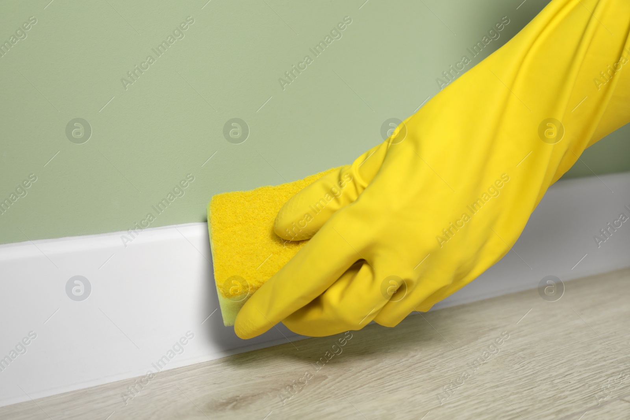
Depth to the yellow sponge, please. Report lengths in millimetres. Format: JSON
Answer: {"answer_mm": 315}
Please determine how far apart the spot at pixel (343,318) and the yellow sponge at (248,241) are. Report lengths in millimetres. Format: JSON
Answer: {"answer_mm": 73}
Please compute the straight-line distance between the spot at pixel (585,118) and the spot at pixel (393,223). Report lengths in millimetres. Format: JSON
Answer: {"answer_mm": 104}
Depth order question: does the spot at pixel (160,225) come after the spot at pixel (393,223) going away from the camera? Format: JSON
Answer: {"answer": true}
